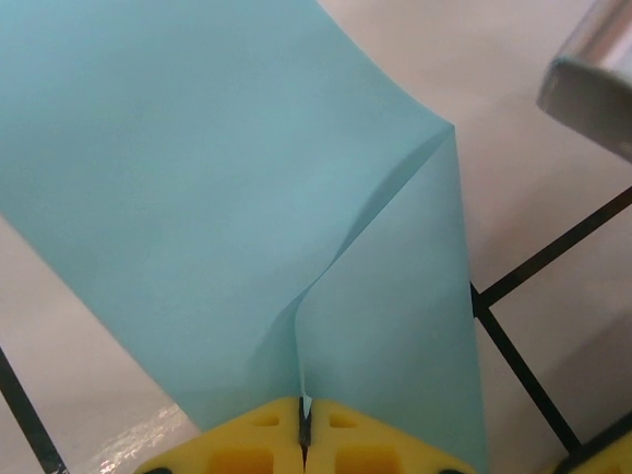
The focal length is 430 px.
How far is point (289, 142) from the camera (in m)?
0.11
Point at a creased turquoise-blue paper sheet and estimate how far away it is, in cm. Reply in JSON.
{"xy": [231, 186], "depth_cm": 10.5}
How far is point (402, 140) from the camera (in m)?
0.11
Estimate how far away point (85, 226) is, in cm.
9.9
